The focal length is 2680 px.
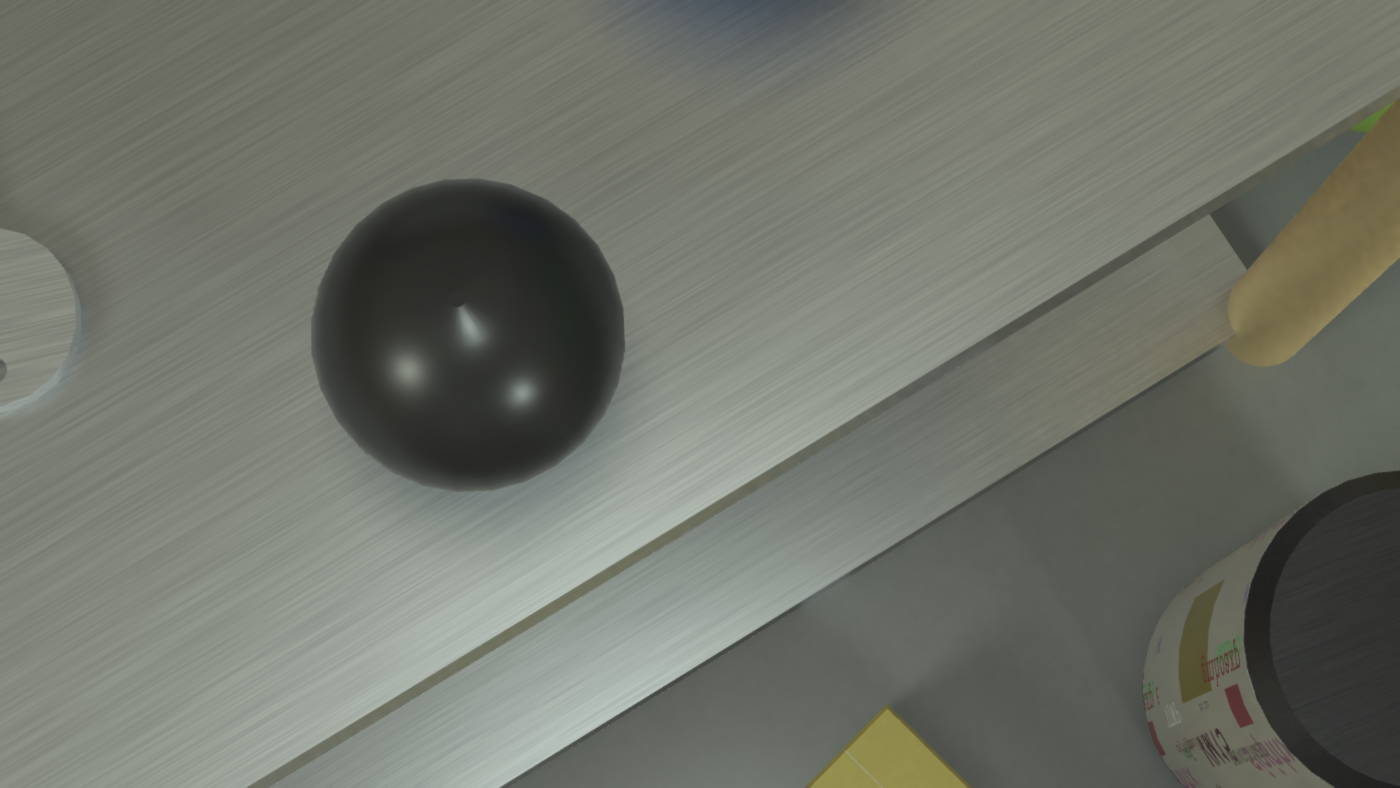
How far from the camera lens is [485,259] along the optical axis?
0.35m

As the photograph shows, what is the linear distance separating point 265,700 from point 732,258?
9.2cm

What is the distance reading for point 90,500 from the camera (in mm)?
384

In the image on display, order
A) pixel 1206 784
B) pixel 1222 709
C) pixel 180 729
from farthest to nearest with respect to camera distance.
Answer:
pixel 1206 784
pixel 1222 709
pixel 180 729

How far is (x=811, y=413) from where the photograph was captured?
0.39 metres

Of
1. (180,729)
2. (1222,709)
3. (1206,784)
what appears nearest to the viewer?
(180,729)

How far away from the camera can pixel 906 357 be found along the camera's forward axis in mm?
389

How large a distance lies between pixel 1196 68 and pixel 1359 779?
0.17 metres

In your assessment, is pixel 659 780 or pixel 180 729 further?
pixel 659 780

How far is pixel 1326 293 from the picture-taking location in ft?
1.89

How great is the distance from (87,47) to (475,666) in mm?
253

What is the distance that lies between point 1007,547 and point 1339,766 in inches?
5.62

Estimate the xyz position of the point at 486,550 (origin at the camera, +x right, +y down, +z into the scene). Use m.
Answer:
(-0.030, 0.022, 0.383)

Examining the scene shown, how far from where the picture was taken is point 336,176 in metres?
0.39

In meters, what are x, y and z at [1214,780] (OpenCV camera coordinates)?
(0.113, 0.085, 0.591)

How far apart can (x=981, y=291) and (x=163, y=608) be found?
0.13m

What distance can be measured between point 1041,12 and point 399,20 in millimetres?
95

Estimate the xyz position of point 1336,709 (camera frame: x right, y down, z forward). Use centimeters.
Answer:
(12.1, 6.0, 51.1)

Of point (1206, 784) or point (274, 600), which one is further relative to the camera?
point (1206, 784)

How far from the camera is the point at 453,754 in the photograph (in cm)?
61.6

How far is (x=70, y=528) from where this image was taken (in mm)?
383

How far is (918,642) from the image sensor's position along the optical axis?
0.64 metres
